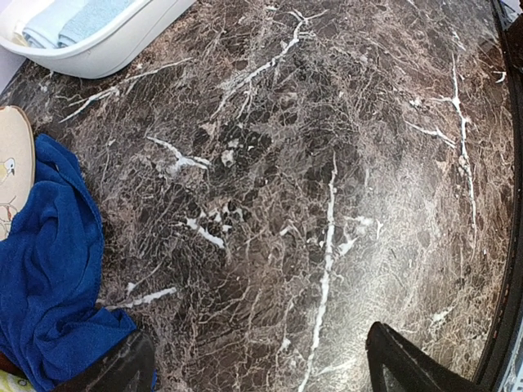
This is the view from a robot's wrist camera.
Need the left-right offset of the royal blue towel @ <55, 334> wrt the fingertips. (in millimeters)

167 left

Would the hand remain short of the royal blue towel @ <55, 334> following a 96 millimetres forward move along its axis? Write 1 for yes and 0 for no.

0

